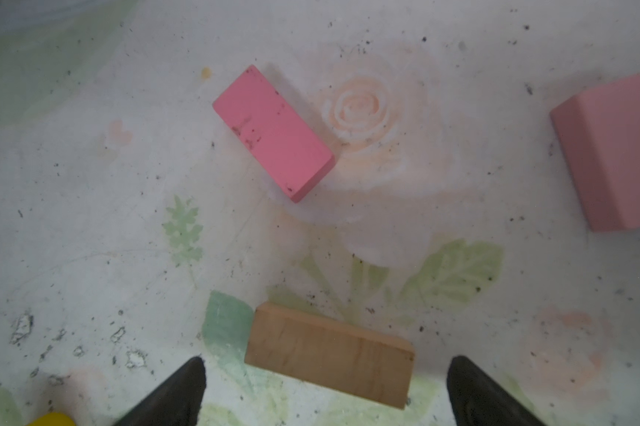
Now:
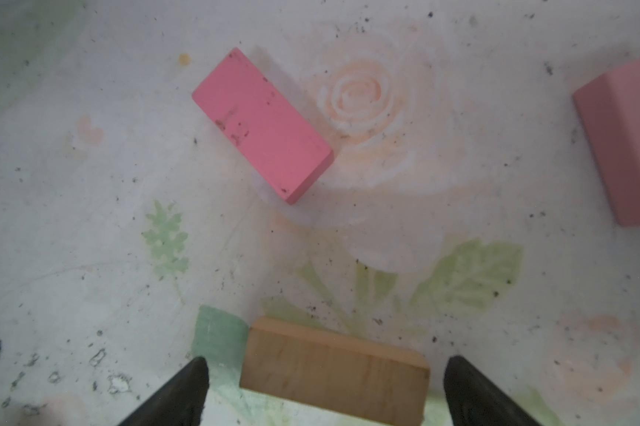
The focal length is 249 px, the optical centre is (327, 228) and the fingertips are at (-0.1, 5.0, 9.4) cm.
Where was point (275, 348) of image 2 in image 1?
[277, 329]
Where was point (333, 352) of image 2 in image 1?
[328, 334]
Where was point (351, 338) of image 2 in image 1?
[346, 325]
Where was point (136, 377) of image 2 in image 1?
[151, 353]
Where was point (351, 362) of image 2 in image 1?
[344, 343]
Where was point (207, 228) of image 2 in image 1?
[220, 222]
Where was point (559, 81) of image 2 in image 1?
[538, 100]
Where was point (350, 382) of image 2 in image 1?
[343, 362]
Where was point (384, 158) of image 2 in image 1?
[380, 164]
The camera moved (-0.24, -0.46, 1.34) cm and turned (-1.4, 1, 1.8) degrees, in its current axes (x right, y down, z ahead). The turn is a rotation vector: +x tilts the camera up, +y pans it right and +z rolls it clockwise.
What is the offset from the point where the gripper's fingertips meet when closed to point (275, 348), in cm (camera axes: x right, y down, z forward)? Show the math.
In image 1: (277, 329)
Lens distortion: small
Without the rotation = (277, 329) rotated by (1.4, -1, -1.8) degrees = (276, 324)
Parallax in y = 324 - 348 = -24 px
Pixels from centre = 324 - 228 = 96 px
Depth = (focal length × move down - pixels from centre × move ahead) / parallax = (249 × (-0.46) - 96 × 1.34) / (-24) = (-114.54 - 128.64) / (-24) = -243.18 / (-24) = 10.1 cm
Right of the camera ≈ -2.1 cm
Down from the camera ≈ 4.6 cm
Offset = (right, down, depth) - fingertips = (-2.1, 4.6, 10.1) - (-0.1, 5.0, 9.4) = (-2.0, -0.4, 0.7) cm
If I closed now, would that point be between the fingertips? maybe
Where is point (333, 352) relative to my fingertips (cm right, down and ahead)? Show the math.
In image 1: (328, 334)
Lens distortion: small
Without the rotation = (328, 334) rotated by (1.4, -1, -1.8) degrees = (327, 327)
Parallax in y = 327 - 352 = -25 px
Pixels from centre = 327 - 228 = 99 px
Depth = (focal length × move down - pixels from centre × move ahead) / parallax = (249 × (-0.46) - 99 × 1.34) / (-25) = (-114.54 - 132.66) / (-25) = -247.2 / (-25) = 9.9 cm
Right of the camera ≈ 0.2 cm
Down from the camera ≈ 4.6 cm
Offset = (right, down, depth) - fingertips = (0.2, 4.6, 9.9) - (-0.1, 5.0, 9.4) = (0.3, -0.4, 0.5) cm
If I closed now, would that point be between the fingertips? maybe
